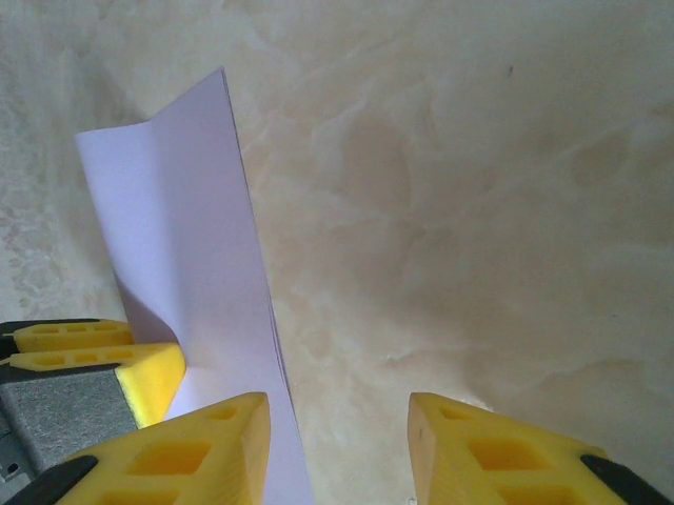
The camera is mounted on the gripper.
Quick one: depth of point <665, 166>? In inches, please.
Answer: 2.6
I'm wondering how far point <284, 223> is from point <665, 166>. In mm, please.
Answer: 95
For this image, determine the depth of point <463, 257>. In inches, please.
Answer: 3.7
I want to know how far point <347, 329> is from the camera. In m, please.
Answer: 0.122
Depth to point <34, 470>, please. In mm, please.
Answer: 142
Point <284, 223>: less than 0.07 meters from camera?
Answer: No
